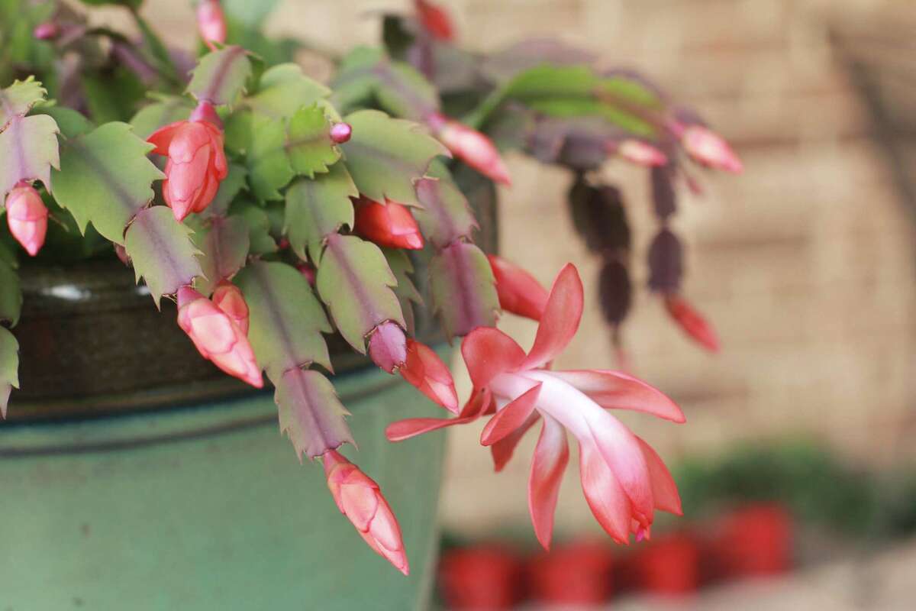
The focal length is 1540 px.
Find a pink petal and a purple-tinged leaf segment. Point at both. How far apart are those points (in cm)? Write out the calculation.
Pink petal: pixel (622, 392), depth ~ 45.0 cm
Purple-tinged leaf segment: pixel (357, 288), depth ~ 43.9 cm
Gap across the image ~ 8.2 cm
Depth gap = 45.0 - 43.9 = 1.1 cm
Total distance = sqrt(gap across the image**2 + depth gap**2) = sqrt(8.2**2 + 1.1**2) = 8.3 cm
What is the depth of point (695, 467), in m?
1.89
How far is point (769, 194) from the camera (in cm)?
184.4
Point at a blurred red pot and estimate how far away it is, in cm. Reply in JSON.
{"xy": [572, 574], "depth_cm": 173.4}
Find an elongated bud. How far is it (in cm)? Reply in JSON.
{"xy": [366, 509], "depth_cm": 41.6}
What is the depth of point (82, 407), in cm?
46.2
